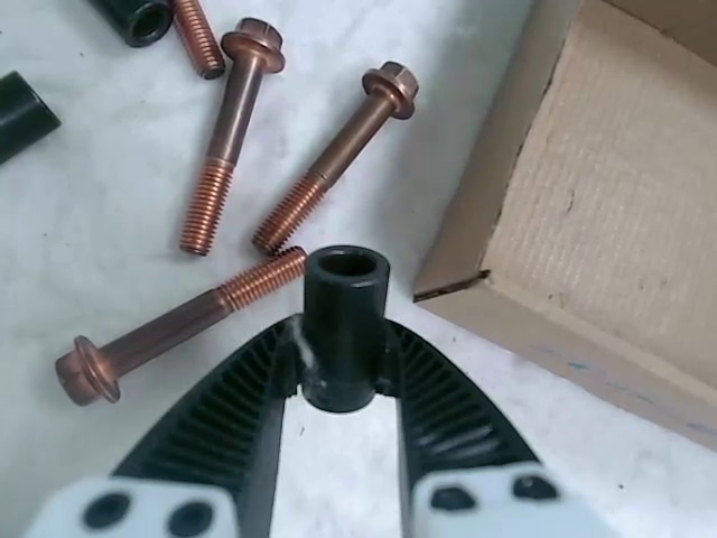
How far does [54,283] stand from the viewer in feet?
0.545

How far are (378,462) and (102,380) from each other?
0.095m

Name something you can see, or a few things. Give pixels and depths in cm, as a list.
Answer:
- cardboard box (605,214): 21.8 cm
- black sleeve (345,281): 11.3 cm

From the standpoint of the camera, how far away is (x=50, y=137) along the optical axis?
0.176 meters

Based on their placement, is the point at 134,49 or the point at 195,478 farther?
the point at 134,49

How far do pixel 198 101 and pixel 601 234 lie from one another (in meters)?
0.172

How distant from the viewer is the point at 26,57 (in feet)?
0.591

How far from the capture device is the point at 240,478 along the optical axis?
0.085m

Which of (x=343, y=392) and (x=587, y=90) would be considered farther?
(x=587, y=90)

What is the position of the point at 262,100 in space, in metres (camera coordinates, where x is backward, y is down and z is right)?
(-0.196, -0.066, -0.041)

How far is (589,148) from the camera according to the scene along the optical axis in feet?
0.721

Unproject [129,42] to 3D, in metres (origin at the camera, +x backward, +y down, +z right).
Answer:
(-0.183, -0.082, -0.087)

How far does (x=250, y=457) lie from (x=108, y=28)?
0.577 feet

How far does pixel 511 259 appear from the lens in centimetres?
20.4

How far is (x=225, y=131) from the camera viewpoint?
180 mm

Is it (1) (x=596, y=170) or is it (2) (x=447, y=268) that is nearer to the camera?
(2) (x=447, y=268)

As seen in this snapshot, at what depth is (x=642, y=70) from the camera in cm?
23.4

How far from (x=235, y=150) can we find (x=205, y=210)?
2.5 cm
